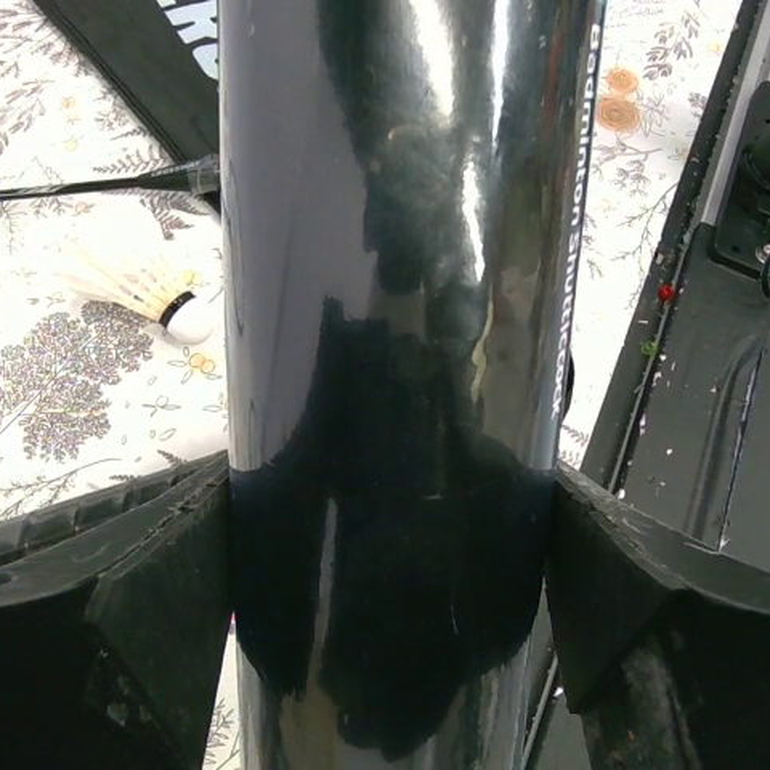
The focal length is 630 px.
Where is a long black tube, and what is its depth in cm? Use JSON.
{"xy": [405, 137], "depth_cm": 8.4}
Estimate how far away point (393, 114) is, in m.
0.083
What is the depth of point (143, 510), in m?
0.105
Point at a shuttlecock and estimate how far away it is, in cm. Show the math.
Pixel: (133, 279)
Opposite edges: (131, 308), (156, 253)
Span in pixels = sqrt((156 - 131)**2 + (308 - 253)**2) = 60 px
Physical span ~ 3.5 cm
Depth = focal length * physical span / span in pixels = 630 * 3.5 / 60 = 36.8 cm
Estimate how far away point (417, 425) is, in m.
0.095
